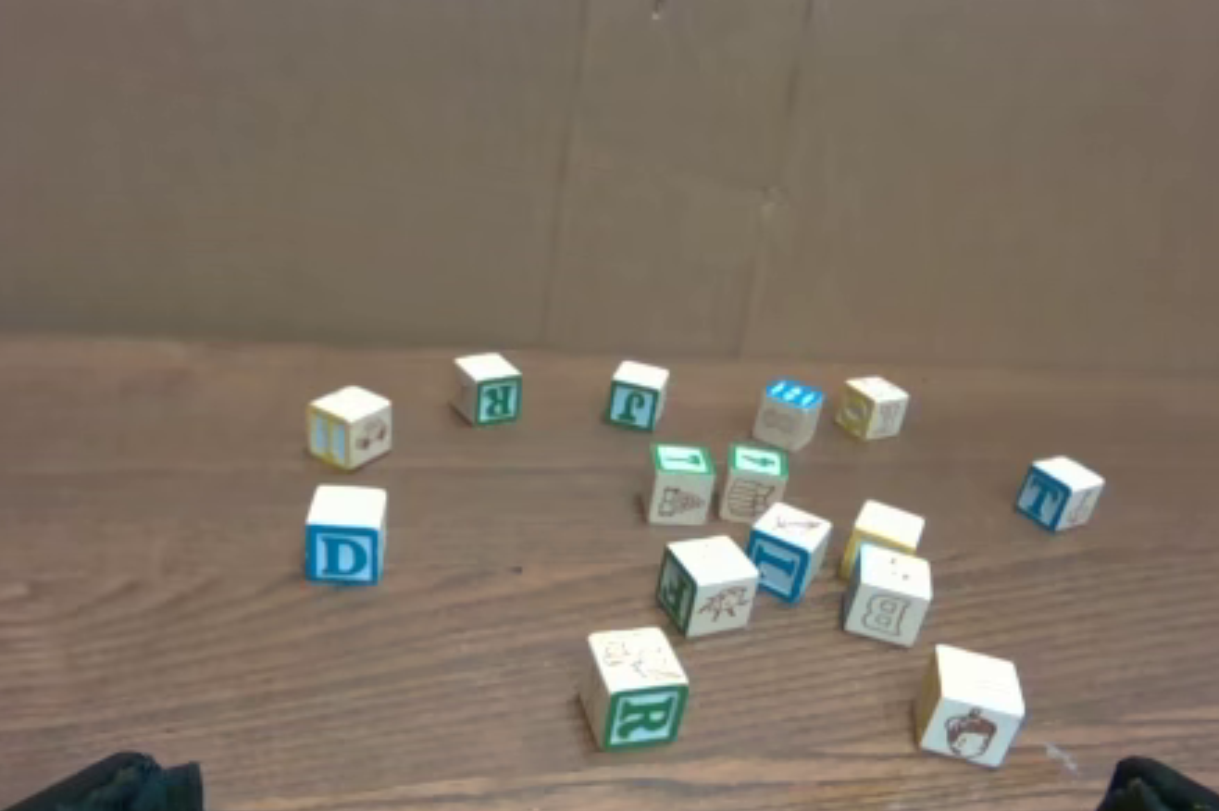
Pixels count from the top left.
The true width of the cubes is 0.043 m.
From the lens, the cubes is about 0.372 m away.
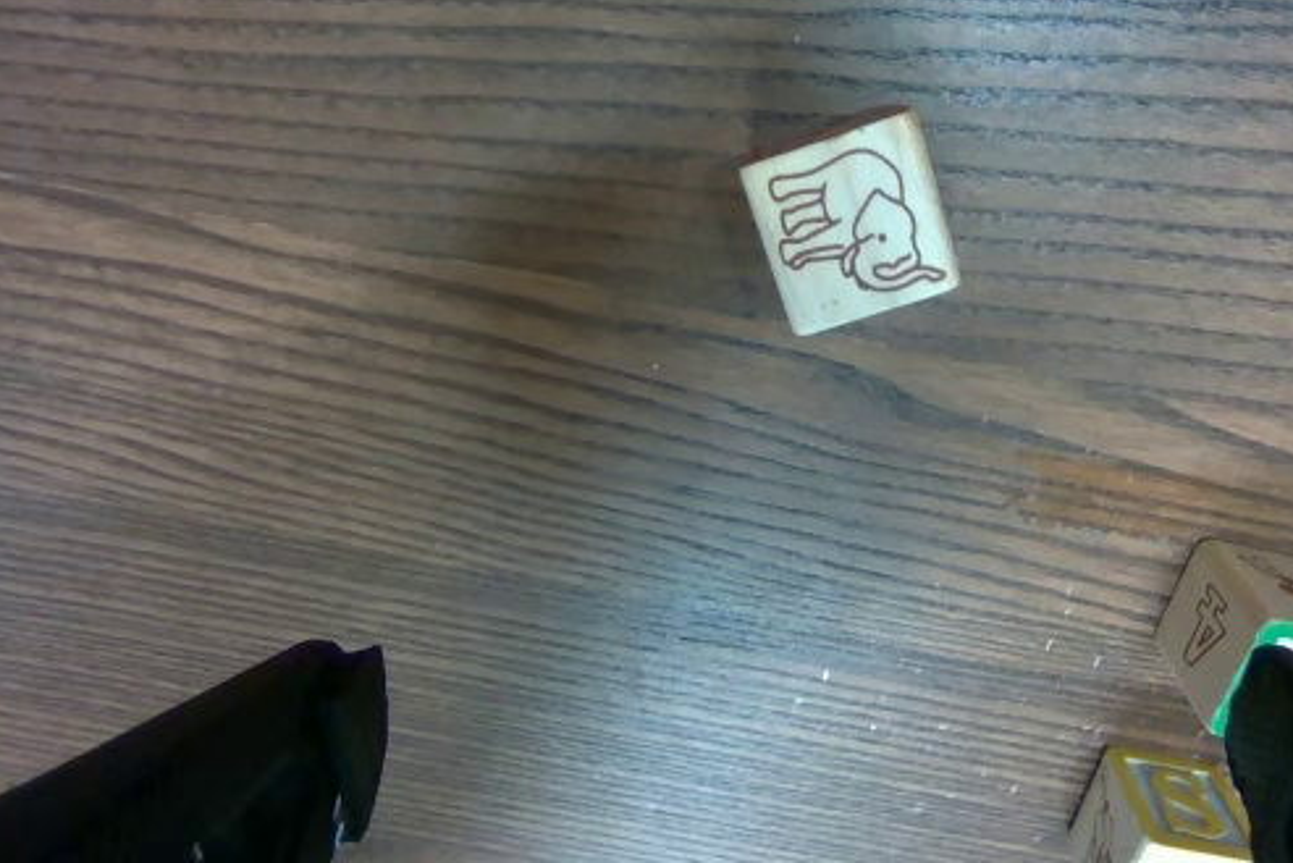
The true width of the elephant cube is 0.029 m.
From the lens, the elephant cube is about 0.139 m away.
